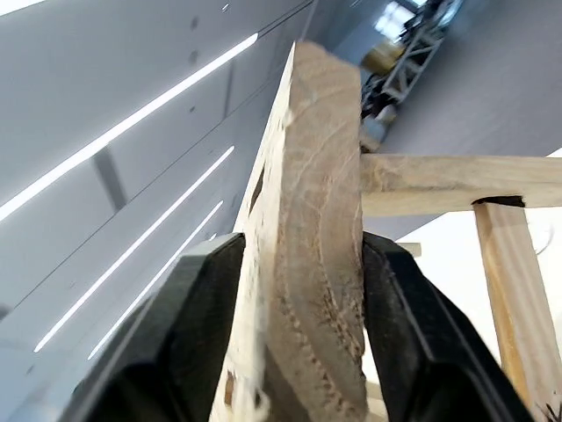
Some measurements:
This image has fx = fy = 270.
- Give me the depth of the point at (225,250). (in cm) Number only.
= 7.8
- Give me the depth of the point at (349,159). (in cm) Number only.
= 9.4
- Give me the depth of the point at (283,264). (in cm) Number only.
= 7.4
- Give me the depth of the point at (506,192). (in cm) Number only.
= 13.1
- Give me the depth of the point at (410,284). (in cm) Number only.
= 6.2
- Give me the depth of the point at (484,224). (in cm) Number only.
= 13.3
